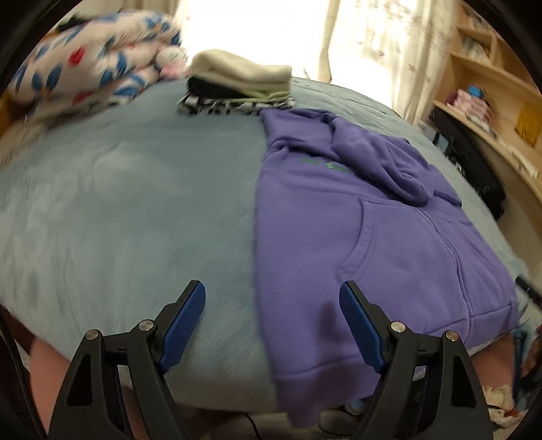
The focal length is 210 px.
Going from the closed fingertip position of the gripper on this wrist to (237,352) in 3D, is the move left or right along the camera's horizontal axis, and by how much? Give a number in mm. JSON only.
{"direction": "left", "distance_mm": 21}

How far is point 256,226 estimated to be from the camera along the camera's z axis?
0.639 ft

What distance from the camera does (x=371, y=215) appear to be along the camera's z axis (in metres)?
0.224

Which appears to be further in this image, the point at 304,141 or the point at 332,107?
the point at 332,107

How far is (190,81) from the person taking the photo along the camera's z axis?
0.379m

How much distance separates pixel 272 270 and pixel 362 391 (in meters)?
0.111

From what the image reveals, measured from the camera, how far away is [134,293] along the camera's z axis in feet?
0.401

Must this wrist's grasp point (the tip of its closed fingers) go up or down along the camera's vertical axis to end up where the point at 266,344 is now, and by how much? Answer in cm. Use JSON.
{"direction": "down", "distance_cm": 3.9}

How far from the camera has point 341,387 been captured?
0.097 metres

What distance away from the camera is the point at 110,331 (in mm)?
96

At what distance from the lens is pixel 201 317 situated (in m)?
0.129

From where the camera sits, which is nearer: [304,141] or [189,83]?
[304,141]

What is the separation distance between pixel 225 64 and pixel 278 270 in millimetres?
478

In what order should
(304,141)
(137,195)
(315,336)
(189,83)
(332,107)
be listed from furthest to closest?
(332,107) → (189,83) → (304,141) → (137,195) → (315,336)

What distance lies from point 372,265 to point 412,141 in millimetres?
775

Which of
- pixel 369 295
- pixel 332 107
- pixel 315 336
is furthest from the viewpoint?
pixel 332 107

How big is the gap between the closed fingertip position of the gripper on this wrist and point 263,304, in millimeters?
18

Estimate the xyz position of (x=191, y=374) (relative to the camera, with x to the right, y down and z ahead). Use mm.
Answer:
(-47, 85, 96)

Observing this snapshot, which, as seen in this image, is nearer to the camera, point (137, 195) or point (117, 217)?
point (117, 217)

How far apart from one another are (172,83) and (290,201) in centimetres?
80.3

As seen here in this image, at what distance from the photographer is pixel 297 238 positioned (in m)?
0.182

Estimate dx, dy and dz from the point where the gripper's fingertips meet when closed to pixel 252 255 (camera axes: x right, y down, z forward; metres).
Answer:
(-0.015, -0.014, 0.046)

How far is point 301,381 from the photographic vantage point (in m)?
0.099

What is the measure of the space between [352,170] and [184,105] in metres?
0.416

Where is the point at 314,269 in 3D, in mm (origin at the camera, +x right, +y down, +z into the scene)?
(34, 30, 159)

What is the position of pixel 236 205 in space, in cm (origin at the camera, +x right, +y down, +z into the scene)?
(-3.6, -2.6, 21.7)

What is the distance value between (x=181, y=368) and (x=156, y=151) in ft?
0.963
